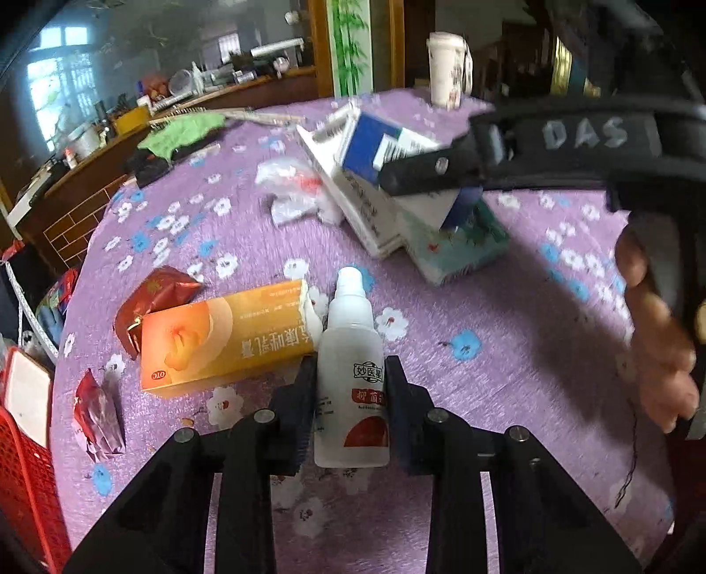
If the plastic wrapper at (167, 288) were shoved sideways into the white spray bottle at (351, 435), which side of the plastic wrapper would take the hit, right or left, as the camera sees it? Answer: right
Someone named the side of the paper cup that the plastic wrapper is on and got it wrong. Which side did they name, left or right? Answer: right
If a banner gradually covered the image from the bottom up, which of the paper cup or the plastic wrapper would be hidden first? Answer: the plastic wrapper
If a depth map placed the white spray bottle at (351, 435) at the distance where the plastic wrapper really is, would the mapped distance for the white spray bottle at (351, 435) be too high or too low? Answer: too high
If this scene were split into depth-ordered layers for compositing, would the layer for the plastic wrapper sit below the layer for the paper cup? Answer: no
